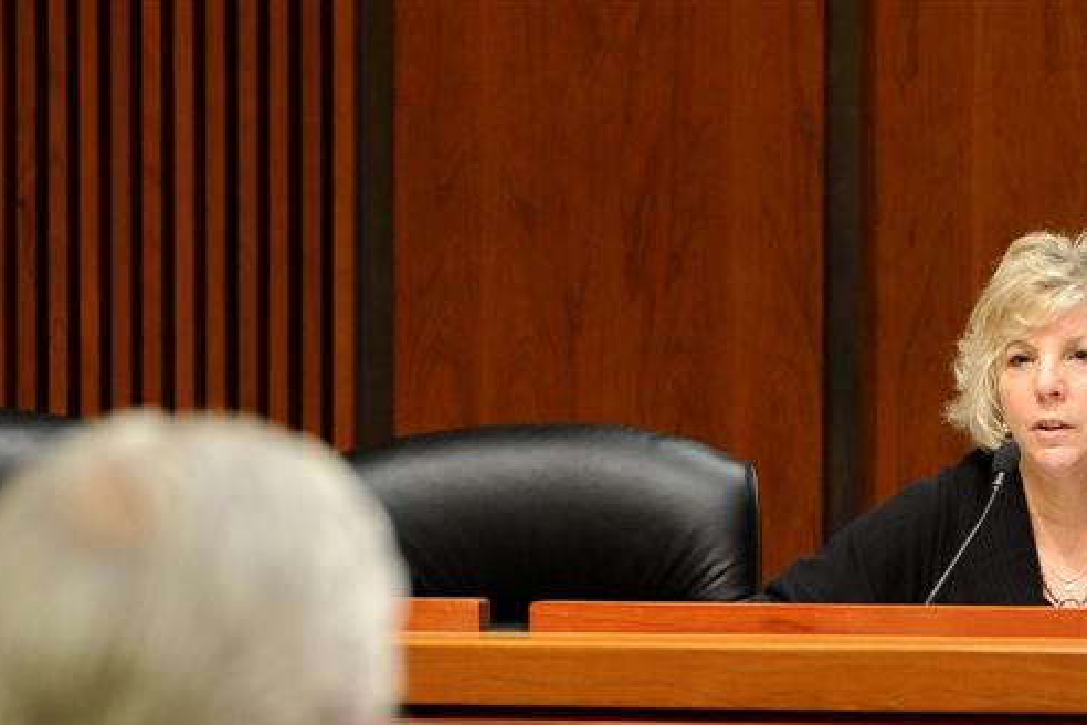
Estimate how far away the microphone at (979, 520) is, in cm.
831.2
